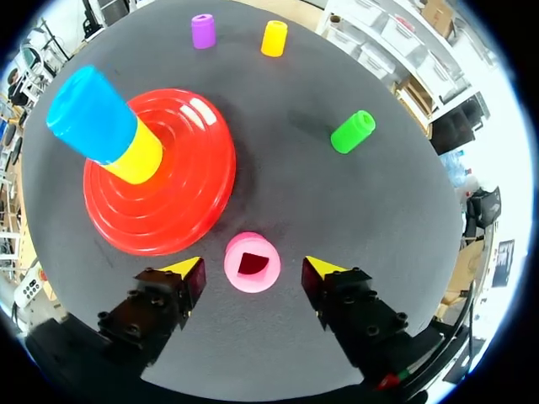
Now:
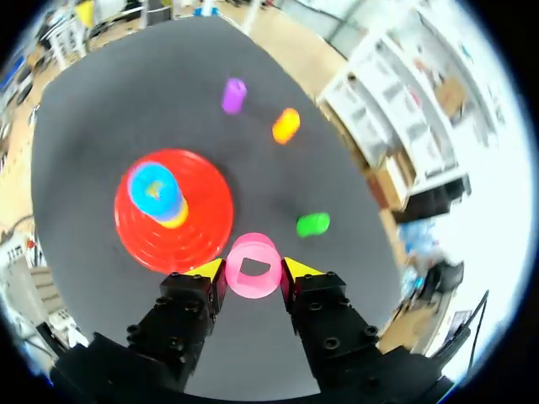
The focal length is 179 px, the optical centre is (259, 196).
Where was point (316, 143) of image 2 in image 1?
[318, 54]
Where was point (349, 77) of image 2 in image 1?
[333, 21]
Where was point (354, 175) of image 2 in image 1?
[376, 84]
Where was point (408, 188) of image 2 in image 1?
[429, 116]
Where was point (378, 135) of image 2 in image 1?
[382, 68]
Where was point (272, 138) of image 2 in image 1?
[262, 55]
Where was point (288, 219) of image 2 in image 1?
[316, 137]
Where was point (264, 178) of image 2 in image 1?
[266, 93]
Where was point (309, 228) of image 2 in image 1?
[350, 136]
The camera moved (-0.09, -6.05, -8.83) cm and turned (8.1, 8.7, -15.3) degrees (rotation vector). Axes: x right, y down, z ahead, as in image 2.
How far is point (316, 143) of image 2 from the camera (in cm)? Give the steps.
Same point in image 1: (318, 54)
Lens distortion: too large to triangulate
Depth by eye ≈ 34.1 cm
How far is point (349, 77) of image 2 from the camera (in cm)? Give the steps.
Same point in image 1: (333, 21)
Lens distortion: too large to triangulate
Depth by eye ≈ 118.8 cm
